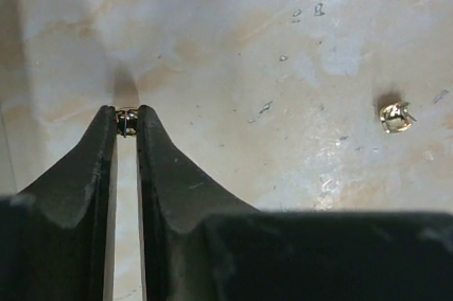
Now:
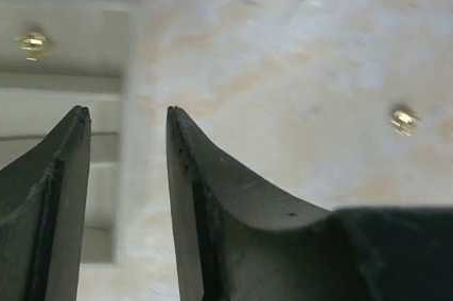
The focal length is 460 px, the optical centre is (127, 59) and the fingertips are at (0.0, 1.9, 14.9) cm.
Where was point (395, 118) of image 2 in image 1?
[382, 111]
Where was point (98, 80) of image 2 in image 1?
out of view
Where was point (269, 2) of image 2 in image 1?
out of view
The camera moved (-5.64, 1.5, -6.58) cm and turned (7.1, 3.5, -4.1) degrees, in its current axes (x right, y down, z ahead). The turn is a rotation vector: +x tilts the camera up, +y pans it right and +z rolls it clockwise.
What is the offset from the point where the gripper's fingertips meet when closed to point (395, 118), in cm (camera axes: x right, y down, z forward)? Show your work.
In image 1: (382, 111)
Lens distortion: small
With the camera's turn undone = (382, 111) rotated by (-7.1, -3.5, 4.1) degrees = (346, 184)
Shift in y = 184 - 118 = 66 px
Pixels from centre = 184 - 59 = 125 px
Depth = (focal length * move down - pixels from centre * move ahead) / shift = (460 * 1.5 - 125 * (-6.58)) / 66 = (690 - (-822.5)) / 66 = 1512.5 / 66 = 22.9 cm
Right of the camera ~ 13.5 cm
Down from the camera ~ 3.0 cm
Offset = (right, down, depth) - fingertips = (13.5, 3.0, 22.9) - (0.0, 1.9, 14.9) = (13.5, 1.1, 8.0) cm
Would closing now pinch that exact spot? no
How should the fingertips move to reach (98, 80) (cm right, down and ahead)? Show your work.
In image 1: out of view, so can't triangulate
Estimated depth ~ 20.8 cm
Right of the camera = (x - centre x) * depth / focal length = (98 - 127) * 20.8 / 460 = -1.3 cm
Down from the camera = (y - centre y) * depth / focal length = (80 - 59) * 20.8 / 460 = 0.9 cm
Offset = (right, down, depth) - fingertips = (-1.3, 0.9, 20.8) - (0.0, 1.9, 14.9) = (-1.3, -1.0, 5.9) cm
Would closing now pinch that exact spot? no
